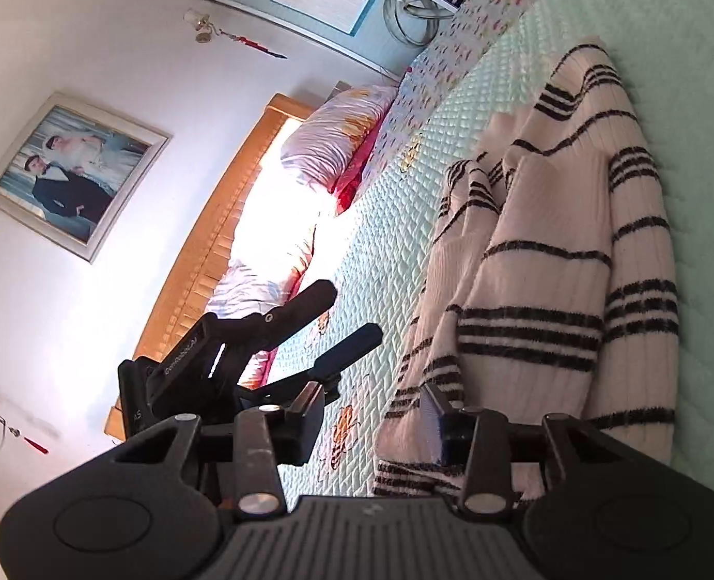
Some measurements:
**Is the spot at pixel column 604, row 510 located more distant from the camera compared to the spot at pixel column 326, row 29?**
No.

**I'd like the distance from the camera to the spot at pixel column 249, row 339. Report lengths in cm. Leave out the unit.**
21.7

**The spot at pixel column 303, row 262 or the spot at pixel column 409, row 197: which one is nearer the camera?**
spot at pixel column 409, row 197

